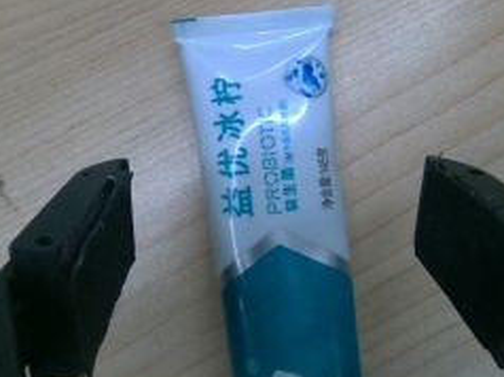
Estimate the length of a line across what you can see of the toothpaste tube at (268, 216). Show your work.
Real span ≈ 3.5 cm
Opposite edges: (210, 221), (341, 211)
Apparent span = √((341 - 210)² + (221 - 211)²) = 131 px
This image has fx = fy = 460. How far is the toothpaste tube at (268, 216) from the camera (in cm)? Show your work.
Depth = focal length · real span / apparent span = 460 · 3.5 / 131 = 12.3 cm
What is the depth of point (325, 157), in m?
0.123
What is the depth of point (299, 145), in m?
0.122
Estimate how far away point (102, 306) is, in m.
0.081
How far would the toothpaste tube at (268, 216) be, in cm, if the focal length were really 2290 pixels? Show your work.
Depth = focal length · real span / apparent span = 2290 · 3.5 / 131 = 61.2 cm
